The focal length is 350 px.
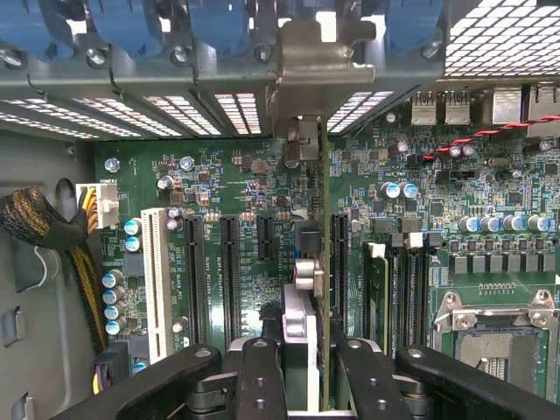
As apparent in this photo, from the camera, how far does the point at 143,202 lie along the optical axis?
195 millimetres

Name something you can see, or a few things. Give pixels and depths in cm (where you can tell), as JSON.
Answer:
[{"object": "gpu", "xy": [325, 262]}, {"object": "motherboard", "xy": [227, 175], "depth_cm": 19.5}]

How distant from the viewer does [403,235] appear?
7.46 inches

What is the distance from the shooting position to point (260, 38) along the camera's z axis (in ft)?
0.272

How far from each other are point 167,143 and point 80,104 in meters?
0.089

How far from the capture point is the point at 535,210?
199 millimetres

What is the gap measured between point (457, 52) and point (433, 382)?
0.372ft

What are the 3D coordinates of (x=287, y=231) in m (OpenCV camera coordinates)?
(0.005, 0.010, 0.198)

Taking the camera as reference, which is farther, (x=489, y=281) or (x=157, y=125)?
(x=489, y=281)

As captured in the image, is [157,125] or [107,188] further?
[107,188]

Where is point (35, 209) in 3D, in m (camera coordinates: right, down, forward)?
(-0.092, -0.002, 0.128)

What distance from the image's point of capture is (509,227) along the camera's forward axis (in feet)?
0.640

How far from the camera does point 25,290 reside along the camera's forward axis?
5.81 inches

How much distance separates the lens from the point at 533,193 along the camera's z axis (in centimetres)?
19.8

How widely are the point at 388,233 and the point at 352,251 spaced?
0.077ft

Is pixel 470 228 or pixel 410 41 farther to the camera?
pixel 470 228

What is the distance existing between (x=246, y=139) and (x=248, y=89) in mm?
99

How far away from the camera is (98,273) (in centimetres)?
19.2
